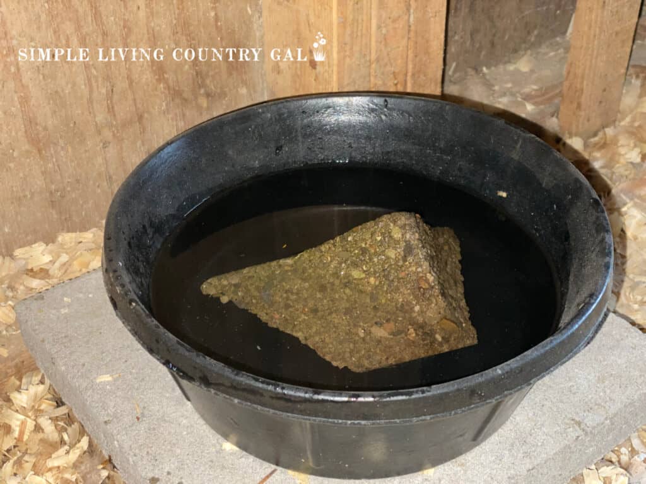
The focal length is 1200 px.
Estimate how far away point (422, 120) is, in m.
0.925
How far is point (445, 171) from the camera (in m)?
0.935
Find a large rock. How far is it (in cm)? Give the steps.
Location: (362, 293)
Edge pixels: (205, 293), (463, 292)
Apparent size = √((463 - 205)² + (293 - 292)²) = 258 px
Physical size ≈ 18.1 cm
Distance from the camera = focal length · physical size / apparent size = 1200 · 18.1 / 258 = 84.2 cm
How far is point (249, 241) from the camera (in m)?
0.889
